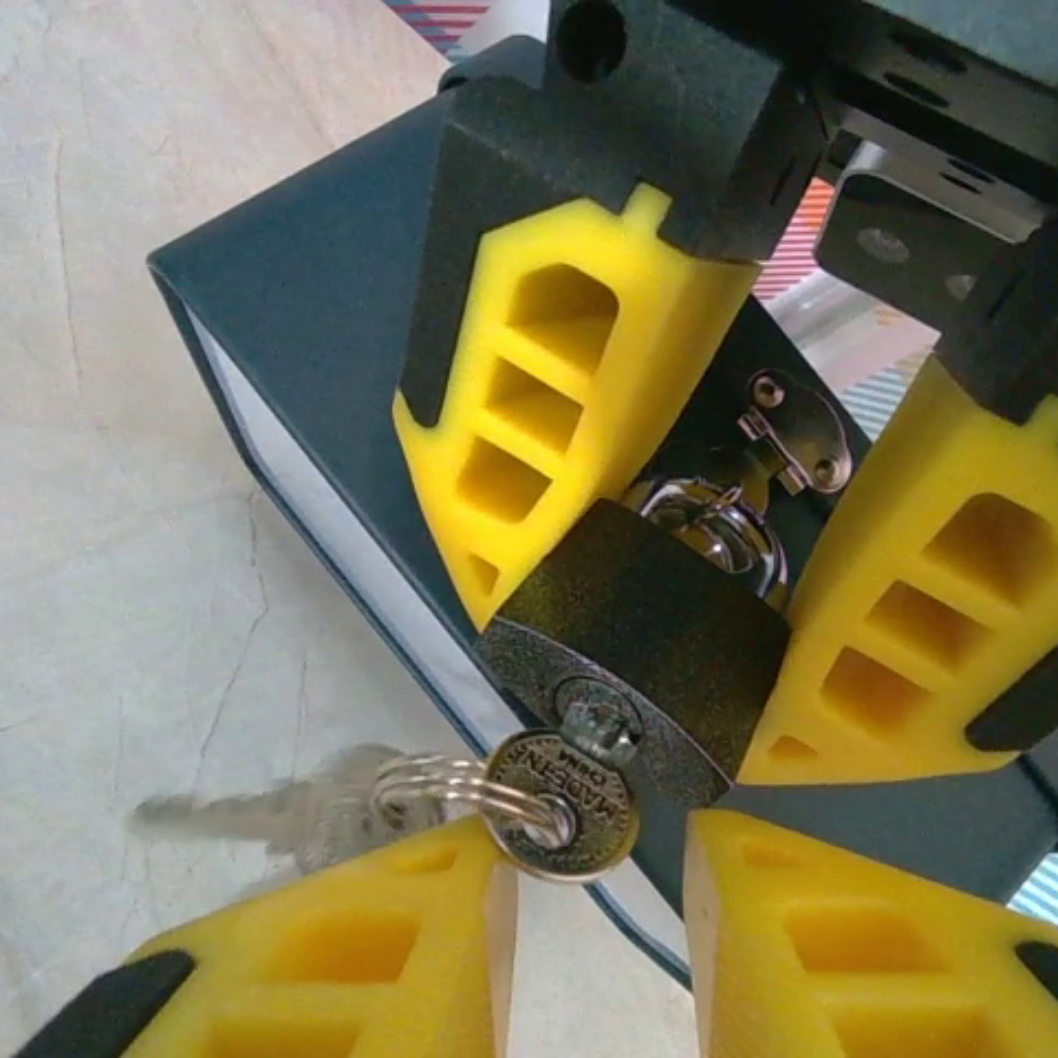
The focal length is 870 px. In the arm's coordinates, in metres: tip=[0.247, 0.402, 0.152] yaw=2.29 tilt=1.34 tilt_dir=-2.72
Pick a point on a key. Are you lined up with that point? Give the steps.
Key: pixel (565, 805)
Spot straight below the gripper: (600, 858)
Gap right in the image ≈ -0.005 m
Gap up in the image ≈ 0.005 m
Image right, in the arm's axes = (cos(yaw), sin(yaw)) = (cos(2.29), sin(2.29)) = (-0.659, 0.752)
Image up, in the arm's axes = (-sin(yaw), cos(yaw)) = (-0.752, -0.659)
Move = gap right × image right + gap up × image up = -0.005 × (-0.659, 0.752) + 0.005 × (-0.752, -0.659) = (0.000, -0.007) m
New position = tip + move = (0.247, 0.402) + (0.000, -0.007) = (0.247, 0.395) m
Distance to move = √(0.000² + (-0.007)²) = 0.007 m
Lined up (within 0.02 m)? 0.007 < 0.02, so yes
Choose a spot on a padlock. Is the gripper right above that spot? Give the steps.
Padlock: pixel (631, 629)
Spot straight below the gripper: (600, 858)
Gap right in the image ≈ -0.010 m (measured in the arm's xy plane; from this camera angle, the point appears right of the landing spot)
Gap up in the image ≈ 0.019 m
Image right, in the arm's axes = (cos(yaw), sin(yaw)) = (cos(2.29), sin(2.29)) = (-0.659, 0.752)
Image up, in the arm's axes = (-sin(yaw), cos(yaw)) = (-0.752, -0.659)
Move = gap right × image right + gap up × image up = -0.010 × (-0.659, 0.752) + 0.019 × (-0.752, -0.659) = (-0.008, -0.020) m
New position = tip + move = (0.247, 0.402) + (-0.008, -0.020) = (0.239, 0.382) m
Distance to move = √((-0.008)² + (-0.020)²) = 0.022 m
Lined up (within 0.02 m)? 0.022 ≥ 0.02, so no
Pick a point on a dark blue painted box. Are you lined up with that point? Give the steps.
Dark blue painted box: pixel (311, 309)
Spot straight below the gripper: (600, 858)
Gap right in the image ≈ -0.042 m
Gap up in the image ≈ 0.075 m
Image right, in the arm's axes = (cos(yaw), sin(yaw)) = (cos(2.29), sin(2.29)) = (-0.659, 0.752)
Image up, in the arm's axes = (-sin(yaw), cos(yaw)) = (-0.752, -0.659)
Move = gap right × image right + gap up × image up = -0.042 × (-0.659, 0.752) + 0.075 × (-0.752, -0.659) = (-0.029, -0.081) m
New position = tip + move = (0.247, 0.402) + (-0.029, -0.081) = (0.218, 0.321) m
Distance to move = √((-0.029)² + (-0.081)²) = 0.086 m
Lined up (within 0.02 m)? 0.086 ≥ 0.02, so no
